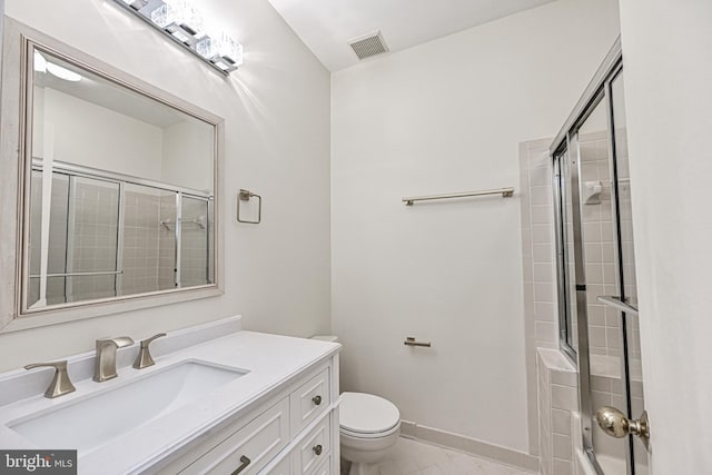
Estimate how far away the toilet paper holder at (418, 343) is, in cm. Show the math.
Opposite edges: (404, 340), (431, 345)
Actual span ≈ 18.3 cm
Apparent span = √((431 − 404)² + (345 − 340)²) = 27 px
Focal length ≈ 300 px
Depth = focal length × actual span / apparent span = 300 × 18.3 / 27 = 203.3 cm
